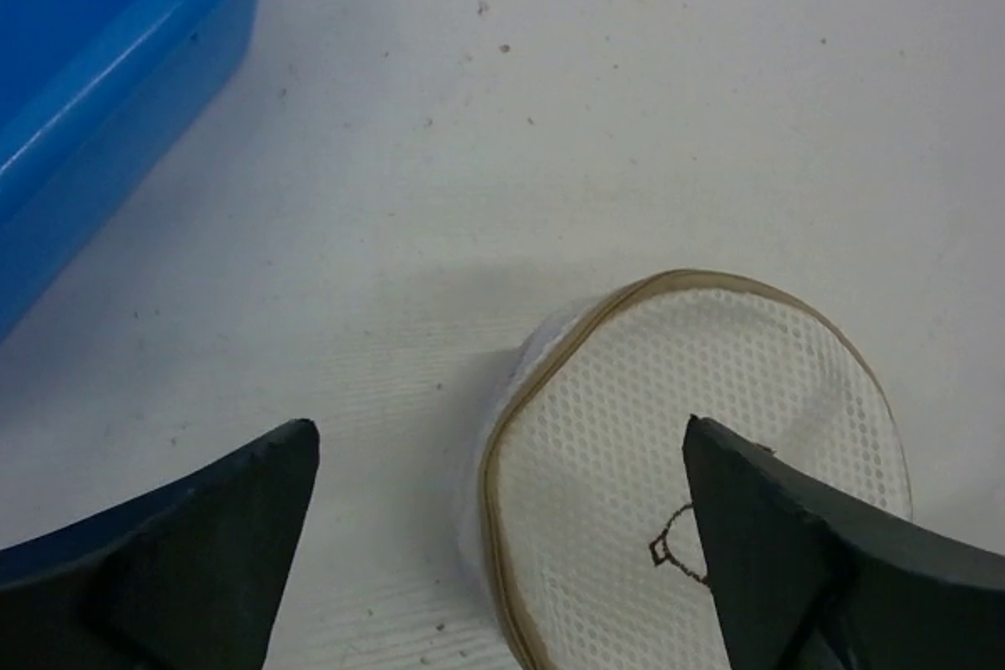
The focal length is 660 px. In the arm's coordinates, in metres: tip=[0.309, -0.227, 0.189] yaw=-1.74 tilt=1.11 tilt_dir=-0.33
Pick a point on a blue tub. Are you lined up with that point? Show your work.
Blue tub: pixel (128, 10)
Going straight down, the gripper lands at: (406, 456)
Gap right in the image ≈ -0.107 m
Gap up in the image ≈ 0.125 m
Image right, in the arm's axes = (cos(yaw), sin(yaw)) = (cos(-1.74), sin(-1.74)) = (-0.168, -0.986)
Image up, in the arm's axes = (-sin(yaw), cos(yaw)) = (0.986, -0.168)
Move = gap right × image right + gap up × image up = -0.107 × (-0.168, -0.986) + 0.125 × (0.986, -0.168) = (0.141, 0.085) m
Target = tip + move = (0.309, -0.227) + (0.141, 0.085) = (0.450, -0.142) m
Length of the move = √(0.141² + 0.085²) = 0.165 m
Lined up (within 0.02 m)? 0.165 ≥ 0.02, so no
